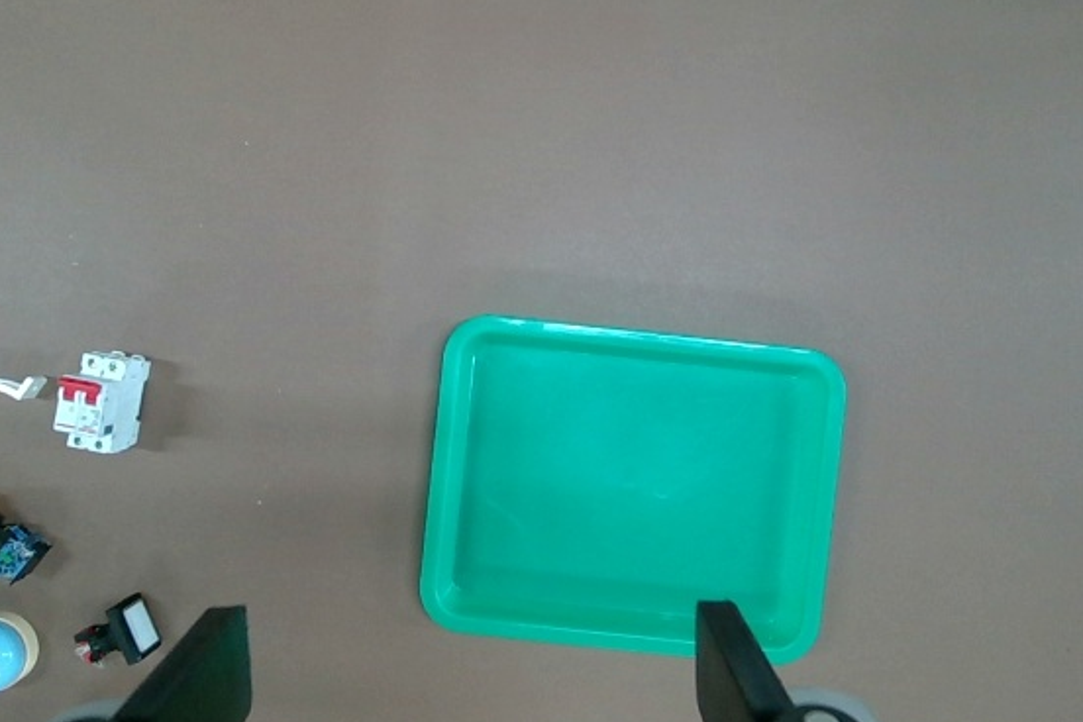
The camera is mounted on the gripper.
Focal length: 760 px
### Hey, how wide's the green tray seen at [624, 475]? Use millimeters. Just the number.
335

### Need depth of the green tray seen at [624, 475] from the camera. Use millimeters. Just the number.
649

